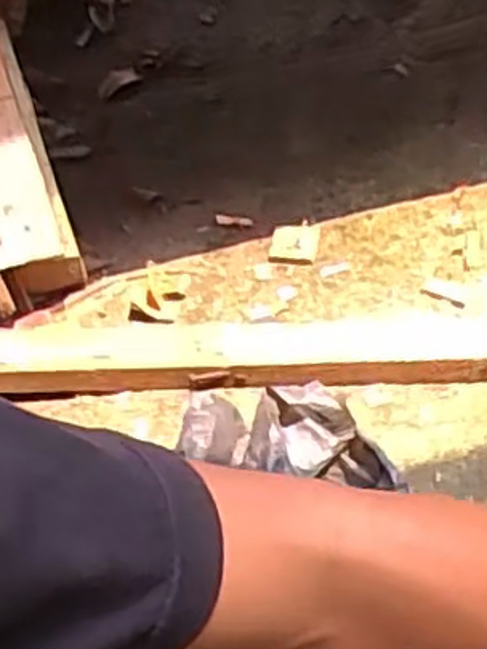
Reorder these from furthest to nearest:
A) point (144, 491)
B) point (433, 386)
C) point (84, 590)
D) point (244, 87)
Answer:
point (244, 87) > point (433, 386) > point (144, 491) > point (84, 590)

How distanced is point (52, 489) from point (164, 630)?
0.193 feet

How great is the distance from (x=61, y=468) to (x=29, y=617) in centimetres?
4.5

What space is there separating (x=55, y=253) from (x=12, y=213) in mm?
85

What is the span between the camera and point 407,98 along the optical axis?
59.10 inches

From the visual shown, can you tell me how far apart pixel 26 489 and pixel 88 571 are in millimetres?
29

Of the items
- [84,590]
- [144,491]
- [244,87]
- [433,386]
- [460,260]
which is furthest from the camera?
[244,87]

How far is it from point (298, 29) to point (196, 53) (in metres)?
0.172

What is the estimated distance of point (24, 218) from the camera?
1.155 metres

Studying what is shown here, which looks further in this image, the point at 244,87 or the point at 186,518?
the point at 244,87

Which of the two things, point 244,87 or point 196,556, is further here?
point 244,87

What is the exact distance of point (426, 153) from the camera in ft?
4.655

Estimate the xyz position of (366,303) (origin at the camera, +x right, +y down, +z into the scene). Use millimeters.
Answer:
(154, -24, 1233)

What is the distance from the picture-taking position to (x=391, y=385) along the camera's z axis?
44.70 inches

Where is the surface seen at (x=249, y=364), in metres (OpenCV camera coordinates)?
(0.007, 0.048, 1.147)

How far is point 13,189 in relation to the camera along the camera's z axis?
3.693 ft

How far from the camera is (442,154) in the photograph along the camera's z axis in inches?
55.71

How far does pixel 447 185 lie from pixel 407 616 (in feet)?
3.586

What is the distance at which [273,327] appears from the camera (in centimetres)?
119.3

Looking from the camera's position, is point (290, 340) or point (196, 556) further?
point (290, 340)

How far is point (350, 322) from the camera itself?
120.7cm

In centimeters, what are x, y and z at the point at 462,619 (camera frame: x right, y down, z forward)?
(7.9, 10.7, 33.8)

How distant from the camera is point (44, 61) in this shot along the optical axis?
5.213 feet
